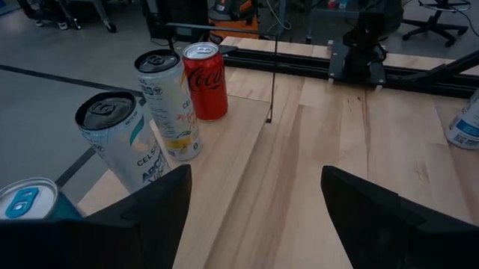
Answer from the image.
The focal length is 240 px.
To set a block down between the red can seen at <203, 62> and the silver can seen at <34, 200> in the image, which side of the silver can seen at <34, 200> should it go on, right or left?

Right.

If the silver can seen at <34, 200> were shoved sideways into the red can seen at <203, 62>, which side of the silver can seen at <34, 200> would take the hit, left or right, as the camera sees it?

Right.

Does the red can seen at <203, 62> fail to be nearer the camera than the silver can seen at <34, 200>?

Yes.

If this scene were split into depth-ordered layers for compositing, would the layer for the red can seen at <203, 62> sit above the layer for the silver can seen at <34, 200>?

No.

